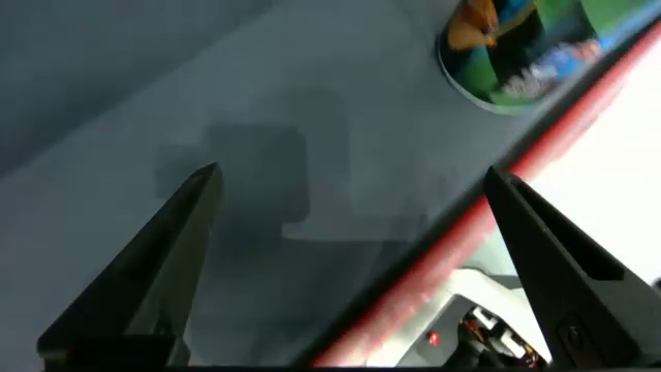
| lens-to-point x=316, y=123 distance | 16.5 cm |
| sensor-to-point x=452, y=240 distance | 15.8 cm |
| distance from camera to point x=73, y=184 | 14.8 cm |
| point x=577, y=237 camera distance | 8.9 cm |
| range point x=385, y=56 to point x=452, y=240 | 10.0 cm |
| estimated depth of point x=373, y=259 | 14.8 cm |
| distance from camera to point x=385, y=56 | 17.9 cm |
